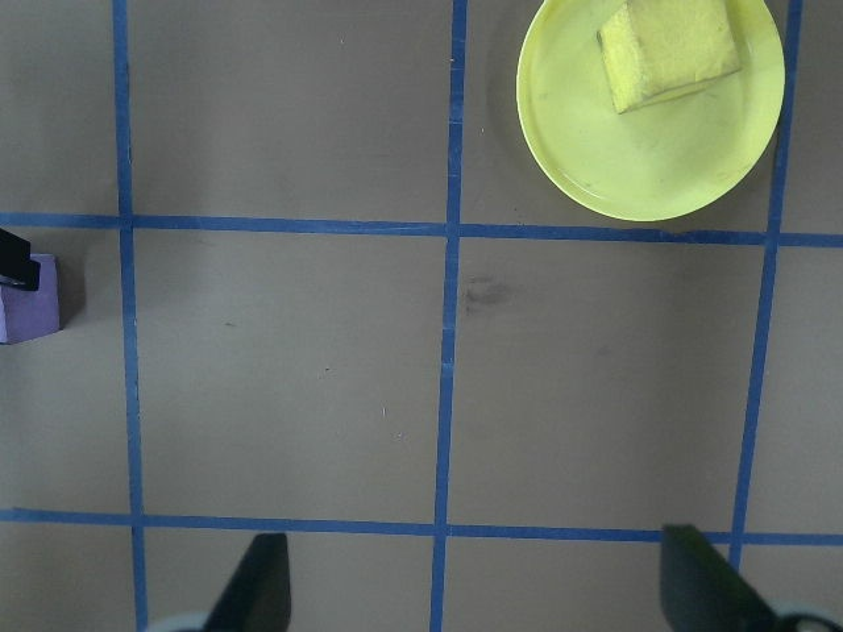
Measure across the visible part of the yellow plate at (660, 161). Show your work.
Real span ≈ 18.0 cm
Opposite edges: (519, 110), (779, 110)
Apparent span = 779 − 519 = 260 px
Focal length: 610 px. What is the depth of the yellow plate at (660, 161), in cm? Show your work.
Distance from the camera = focal length × real span ÷ apparent span = 610 × 18.0 ÷ 260 = 42.2 cm
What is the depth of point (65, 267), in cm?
45.7
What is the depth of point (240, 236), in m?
0.453
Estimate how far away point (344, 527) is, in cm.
48.9
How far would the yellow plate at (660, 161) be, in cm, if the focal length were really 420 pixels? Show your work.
Distance from the camera = focal length × real span ÷ apparent span = 420 × 18.0 ÷ 260 = 29.1 cm
